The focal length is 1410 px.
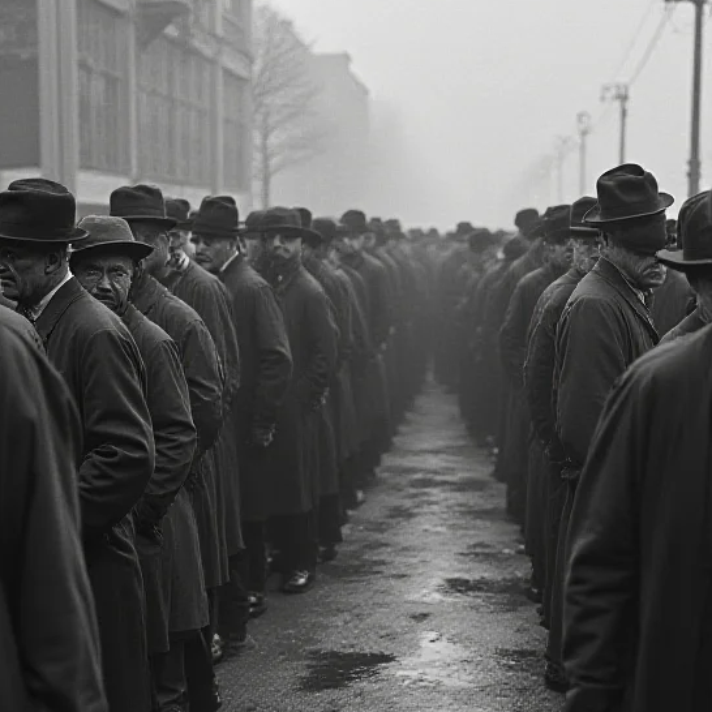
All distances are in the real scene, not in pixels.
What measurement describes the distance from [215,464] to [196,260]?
2214 millimetres

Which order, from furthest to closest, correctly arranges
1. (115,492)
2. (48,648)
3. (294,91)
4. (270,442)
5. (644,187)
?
(294,91)
(270,442)
(644,187)
(115,492)
(48,648)

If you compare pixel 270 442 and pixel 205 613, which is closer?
pixel 205 613

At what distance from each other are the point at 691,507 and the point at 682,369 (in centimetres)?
32

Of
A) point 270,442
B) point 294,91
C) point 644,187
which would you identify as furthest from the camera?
point 294,91

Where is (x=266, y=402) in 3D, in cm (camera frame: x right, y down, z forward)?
(-56, 29, 878)

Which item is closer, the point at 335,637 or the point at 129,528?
the point at 129,528

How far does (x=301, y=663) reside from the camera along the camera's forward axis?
7807 millimetres

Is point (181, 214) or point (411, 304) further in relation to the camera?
point (411, 304)

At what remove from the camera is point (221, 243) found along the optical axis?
361 inches

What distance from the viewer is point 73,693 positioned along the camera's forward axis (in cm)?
283

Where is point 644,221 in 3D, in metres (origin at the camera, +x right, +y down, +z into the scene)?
(1.17, -0.55, 5.73)

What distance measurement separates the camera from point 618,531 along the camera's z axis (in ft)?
10.5

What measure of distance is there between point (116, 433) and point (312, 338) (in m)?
5.15

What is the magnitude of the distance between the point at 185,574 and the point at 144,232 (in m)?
1.93

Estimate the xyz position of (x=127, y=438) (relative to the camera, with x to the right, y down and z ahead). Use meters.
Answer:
(-0.78, 0.28, 4.83)

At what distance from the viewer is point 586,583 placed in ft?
10.6

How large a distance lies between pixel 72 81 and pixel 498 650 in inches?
958

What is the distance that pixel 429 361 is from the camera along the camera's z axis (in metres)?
30.5

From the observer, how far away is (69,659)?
284cm

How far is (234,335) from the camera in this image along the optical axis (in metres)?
8.10

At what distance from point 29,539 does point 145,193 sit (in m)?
4.91

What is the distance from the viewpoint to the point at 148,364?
5871mm
